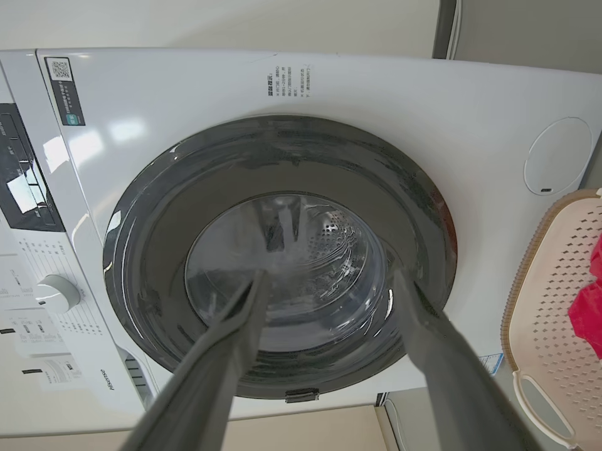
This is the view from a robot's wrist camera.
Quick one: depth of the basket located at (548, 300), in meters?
Roughly 0.464 m
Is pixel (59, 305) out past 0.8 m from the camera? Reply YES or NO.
NO
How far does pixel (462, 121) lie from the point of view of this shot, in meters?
Roughly 0.432 m
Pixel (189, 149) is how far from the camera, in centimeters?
Roughly 37.3 cm
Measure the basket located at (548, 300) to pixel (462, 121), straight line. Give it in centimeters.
Roughly 33.0 cm
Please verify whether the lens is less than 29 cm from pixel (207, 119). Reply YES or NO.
NO
